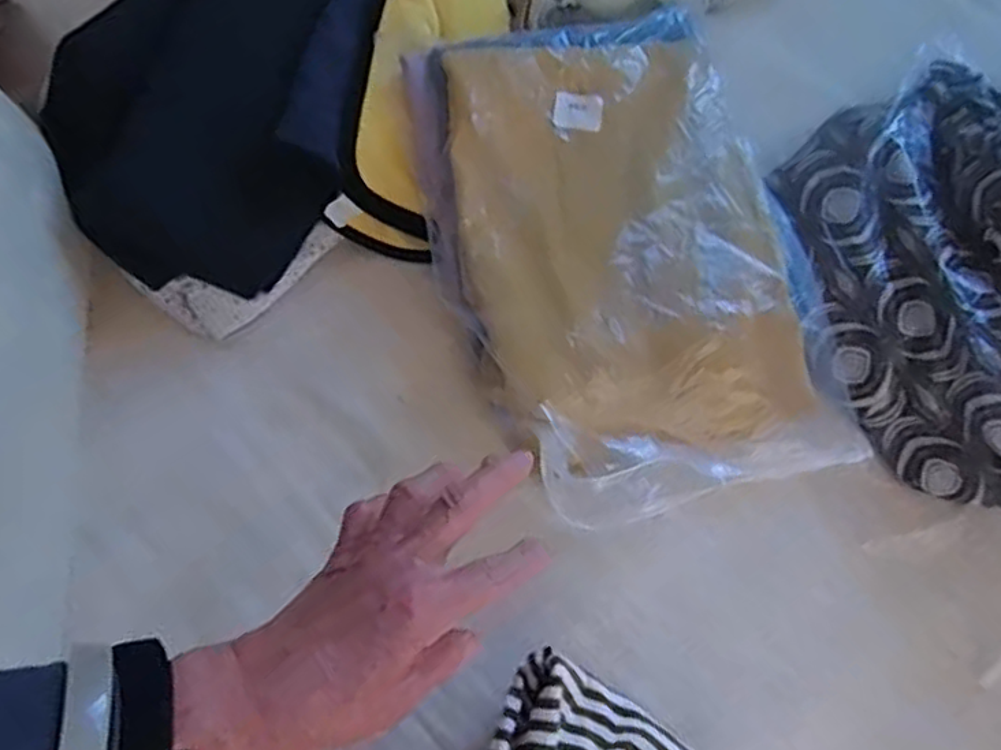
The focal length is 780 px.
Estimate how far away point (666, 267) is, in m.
0.52
